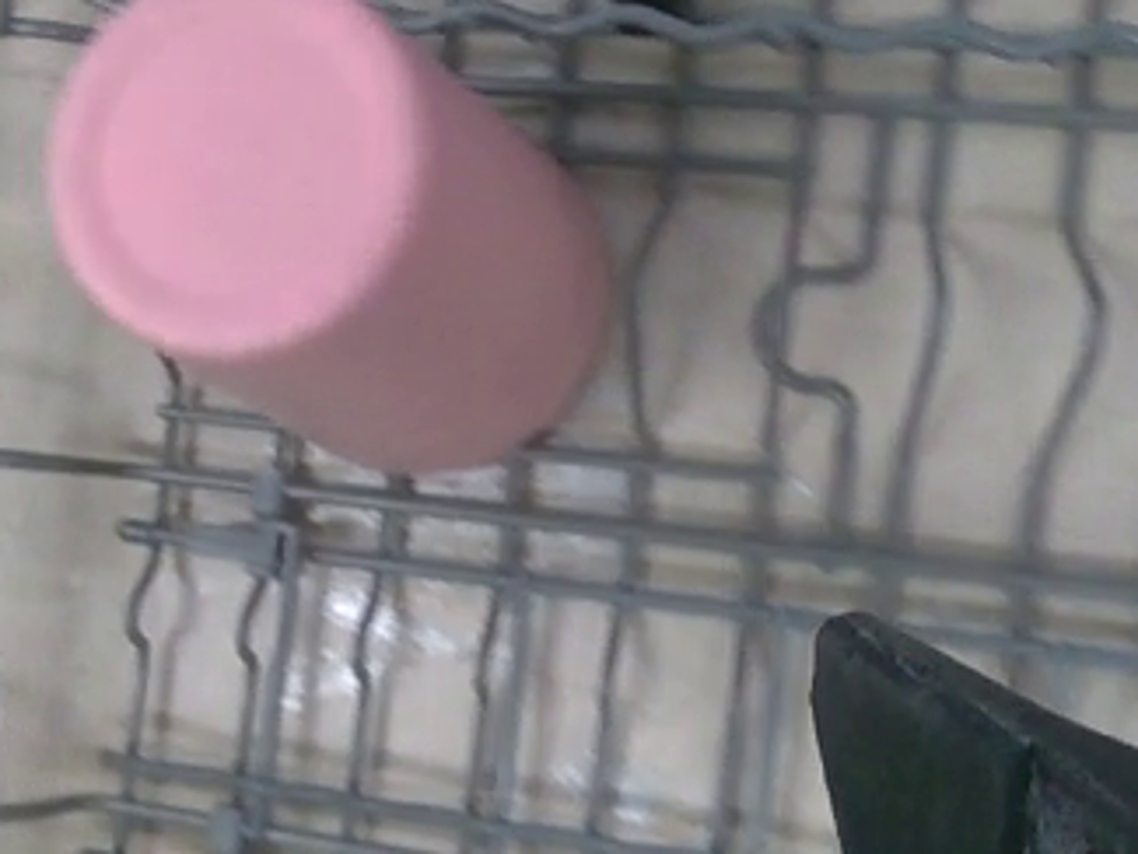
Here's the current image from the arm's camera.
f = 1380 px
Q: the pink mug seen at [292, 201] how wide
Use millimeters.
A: 60 mm
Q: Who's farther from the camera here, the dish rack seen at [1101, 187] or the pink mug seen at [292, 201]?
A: the dish rack
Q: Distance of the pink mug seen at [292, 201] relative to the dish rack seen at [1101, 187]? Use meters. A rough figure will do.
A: 0.20 m
